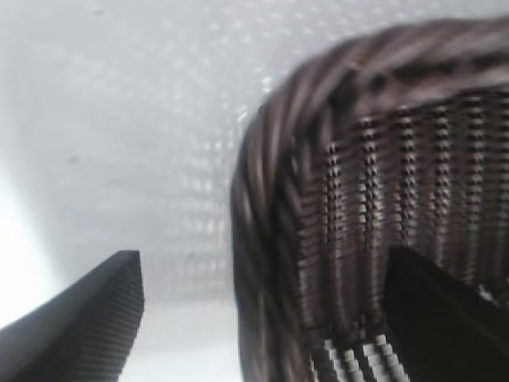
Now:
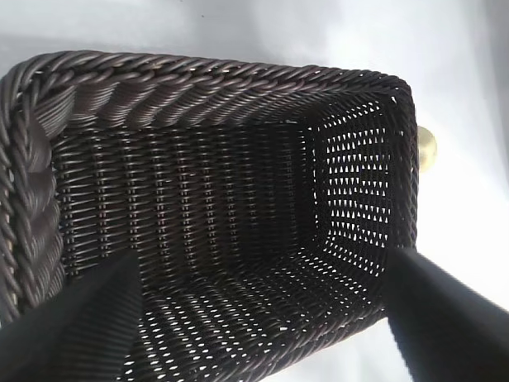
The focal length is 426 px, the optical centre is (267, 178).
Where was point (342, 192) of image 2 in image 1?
out of view
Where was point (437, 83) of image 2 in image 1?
out of view
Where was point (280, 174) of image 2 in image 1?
out of view
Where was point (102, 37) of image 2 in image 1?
out of view
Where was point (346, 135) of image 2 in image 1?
out of view
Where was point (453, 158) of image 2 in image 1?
out of view
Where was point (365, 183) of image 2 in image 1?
out of view
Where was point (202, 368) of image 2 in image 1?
on the gripper
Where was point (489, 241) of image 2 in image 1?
out of view
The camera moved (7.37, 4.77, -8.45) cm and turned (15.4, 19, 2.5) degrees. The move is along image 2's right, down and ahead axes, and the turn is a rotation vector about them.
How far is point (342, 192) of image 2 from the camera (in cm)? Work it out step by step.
Same point in image 1: out of view, so can't triangulate
Estimated depth ≈ 35.3 cm
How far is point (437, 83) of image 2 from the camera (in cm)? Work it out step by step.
Same point in image 1: out of view, so can't triangulate
Estimated depth ≈ 49.0 cm
